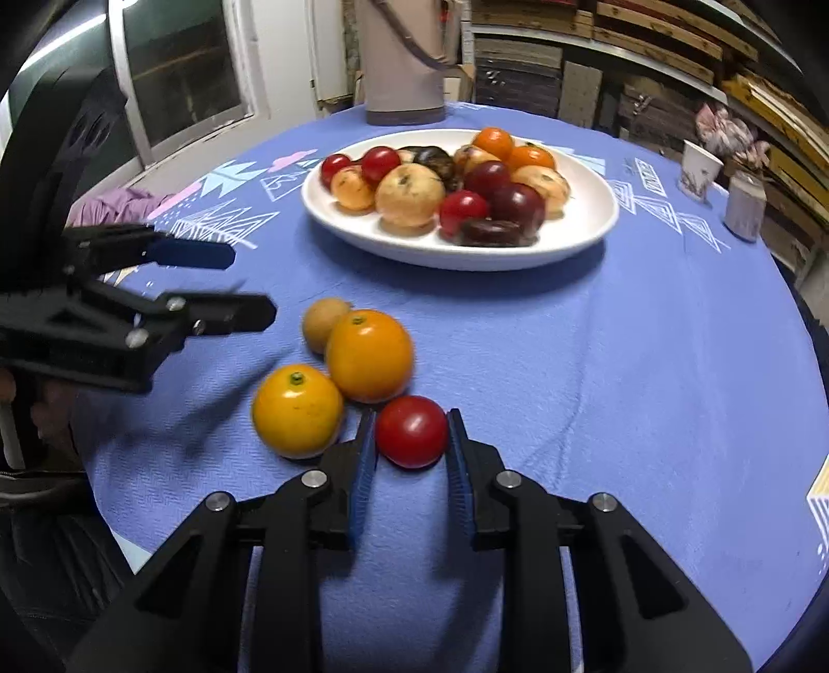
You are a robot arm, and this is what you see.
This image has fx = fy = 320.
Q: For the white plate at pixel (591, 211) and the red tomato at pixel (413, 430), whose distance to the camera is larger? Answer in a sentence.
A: When the white plate at pixel (591, 211) and the red tomato at pixel (413, 430) are compared by camera distance, the farther is the white plate.
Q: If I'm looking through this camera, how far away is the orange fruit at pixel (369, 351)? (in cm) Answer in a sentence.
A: The orange fruit at pixel (369, 351) is at a depth of 11.9 cm.
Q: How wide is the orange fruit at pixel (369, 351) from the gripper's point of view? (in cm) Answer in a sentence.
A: From the image, the width of the orange fruit at pixel (369, 351) is estimated at 3.6 cm.
